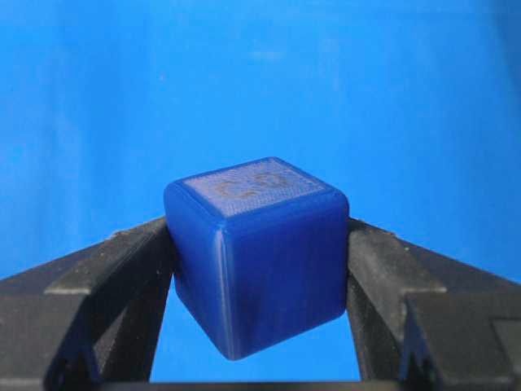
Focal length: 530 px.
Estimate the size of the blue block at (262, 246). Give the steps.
True span ~ 4.9 cm
Edge pixels: (242, 164), (285, 340)
Apparent span = sqrt((285 - 242)**2 + (340 - 164)**2) = 181 px
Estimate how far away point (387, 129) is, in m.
0.47
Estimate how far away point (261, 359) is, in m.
0.39
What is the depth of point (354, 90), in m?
0.48
